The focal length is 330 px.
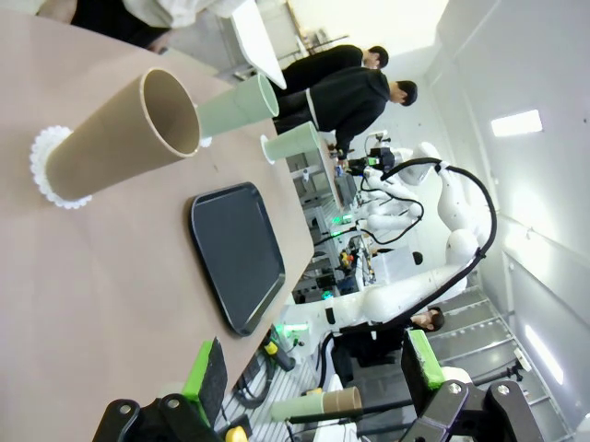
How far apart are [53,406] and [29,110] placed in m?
0.30

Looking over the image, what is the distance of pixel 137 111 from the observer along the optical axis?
0.23m

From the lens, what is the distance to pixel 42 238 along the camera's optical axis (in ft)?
0.87

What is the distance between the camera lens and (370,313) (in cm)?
101.2

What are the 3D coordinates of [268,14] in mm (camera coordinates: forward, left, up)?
(3866, 318, 2834)

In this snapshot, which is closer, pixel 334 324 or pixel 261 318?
pixel 261 318

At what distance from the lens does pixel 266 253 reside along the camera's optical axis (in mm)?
792

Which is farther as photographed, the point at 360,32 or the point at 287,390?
the point at 360,32

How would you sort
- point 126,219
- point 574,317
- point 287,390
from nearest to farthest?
point 126,219
point 287,390
point 574,317

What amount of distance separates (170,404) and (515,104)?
143.25 inches

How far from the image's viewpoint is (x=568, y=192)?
220.4 cm

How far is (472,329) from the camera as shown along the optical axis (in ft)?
13.17

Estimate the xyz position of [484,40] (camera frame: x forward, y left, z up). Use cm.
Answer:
(274.9, -201.8, 195.6)

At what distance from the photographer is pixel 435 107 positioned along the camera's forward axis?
15.257 ft

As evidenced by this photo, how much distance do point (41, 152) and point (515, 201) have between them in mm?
4047

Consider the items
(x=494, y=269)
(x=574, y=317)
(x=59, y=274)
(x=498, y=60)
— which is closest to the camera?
(x=59, y=274)

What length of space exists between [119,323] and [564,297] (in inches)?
142.53

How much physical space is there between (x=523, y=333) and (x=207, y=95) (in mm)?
4408

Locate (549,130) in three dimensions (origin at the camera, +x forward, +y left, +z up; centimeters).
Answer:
(224.1, -224.8, 84.3)

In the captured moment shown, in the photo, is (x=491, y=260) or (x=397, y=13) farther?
(x=491, y=260)

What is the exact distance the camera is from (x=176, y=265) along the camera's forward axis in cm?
46.8

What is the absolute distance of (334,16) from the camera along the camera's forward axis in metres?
3.98

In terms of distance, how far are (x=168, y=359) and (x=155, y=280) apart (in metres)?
0.10
